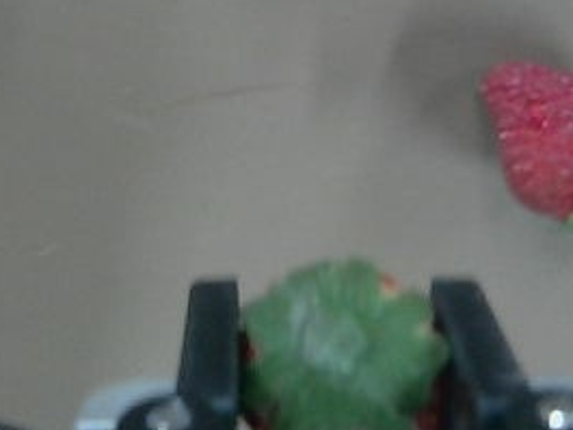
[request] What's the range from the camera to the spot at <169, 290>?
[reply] Its depth is about 22.9 cm.
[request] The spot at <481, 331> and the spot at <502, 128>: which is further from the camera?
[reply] The farther one is the spot at <502, 128>.
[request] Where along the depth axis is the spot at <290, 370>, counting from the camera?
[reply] The camera is 13.2 cm from the spot at <290, 370>.
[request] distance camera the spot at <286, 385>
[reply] 13.3 cm from the camera.
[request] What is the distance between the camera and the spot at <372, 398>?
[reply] 13.1 cm from the camera.
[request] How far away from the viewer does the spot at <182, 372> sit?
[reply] It's roughly 12.9 cm from the lens.
